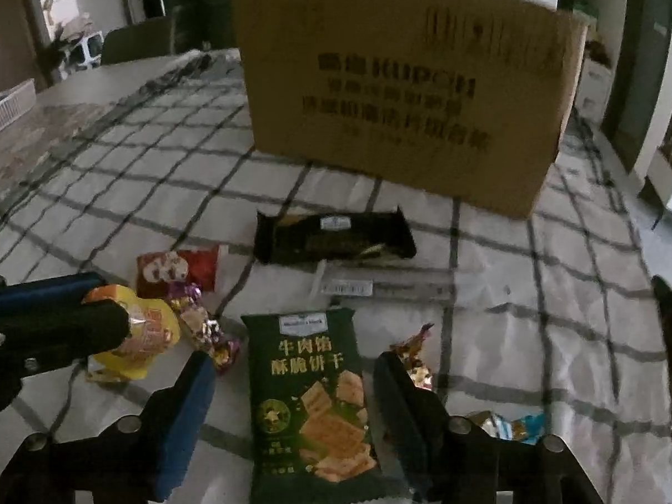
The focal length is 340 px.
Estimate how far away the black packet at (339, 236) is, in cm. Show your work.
Actual span ≈ 9.3 cm
Endpoints: (254, 240), (412, 234)
Apparent span = √((412 - 254)² + (240 - 234)²) = 158 px
Depth = focal length · actual span / apparent span = 340 · 9.3 / 158 = 20.0 cm
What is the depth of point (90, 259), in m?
0.215
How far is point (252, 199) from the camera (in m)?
0.244
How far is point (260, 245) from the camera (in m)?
0.201
